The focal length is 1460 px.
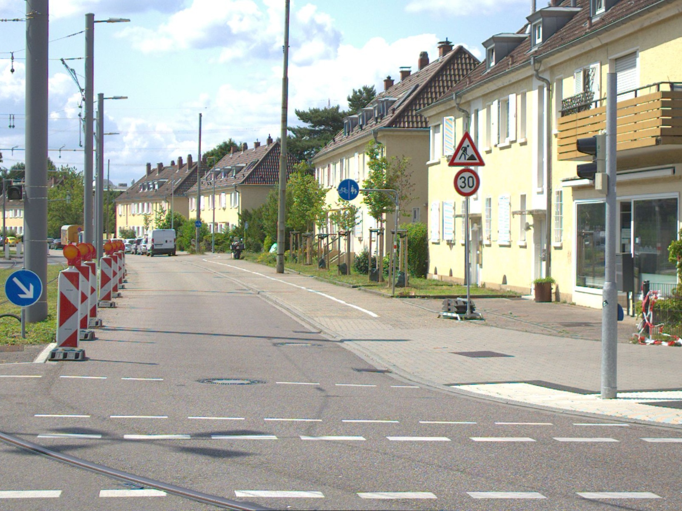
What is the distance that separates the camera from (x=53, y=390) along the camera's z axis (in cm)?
1552

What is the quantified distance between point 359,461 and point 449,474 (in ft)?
3.37

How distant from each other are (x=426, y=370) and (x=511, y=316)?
12.4 meters

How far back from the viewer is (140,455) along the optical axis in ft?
35.3

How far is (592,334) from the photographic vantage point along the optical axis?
2685cm

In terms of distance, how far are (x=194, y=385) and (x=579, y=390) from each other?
14.3ft

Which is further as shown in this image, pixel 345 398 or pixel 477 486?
pixel 345 398

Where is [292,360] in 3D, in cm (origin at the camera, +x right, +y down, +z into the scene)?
(-69, 147, 2060)

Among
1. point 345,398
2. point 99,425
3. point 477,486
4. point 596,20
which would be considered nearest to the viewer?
point 477,486

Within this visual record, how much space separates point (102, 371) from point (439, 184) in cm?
4823

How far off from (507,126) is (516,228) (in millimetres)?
3442

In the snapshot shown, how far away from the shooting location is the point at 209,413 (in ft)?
44.9

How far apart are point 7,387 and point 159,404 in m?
2.17

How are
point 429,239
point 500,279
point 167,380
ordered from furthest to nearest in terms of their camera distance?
1. point 429,239
2. point 500,279
3. point 167,380

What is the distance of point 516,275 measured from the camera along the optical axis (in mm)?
43527

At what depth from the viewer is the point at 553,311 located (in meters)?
33.4

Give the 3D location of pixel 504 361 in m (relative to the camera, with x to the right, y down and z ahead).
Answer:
(2.30, 1.48, 20.60)

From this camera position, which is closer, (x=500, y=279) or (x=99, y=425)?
(x=99, y=425)

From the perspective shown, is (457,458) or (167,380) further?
(167,380)

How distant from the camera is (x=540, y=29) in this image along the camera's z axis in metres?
52.6

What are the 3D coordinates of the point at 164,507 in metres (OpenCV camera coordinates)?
(-1.01, 1.44, 8.37)

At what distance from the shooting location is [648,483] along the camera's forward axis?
9.97 metres

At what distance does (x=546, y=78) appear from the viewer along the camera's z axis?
40134 millimetres
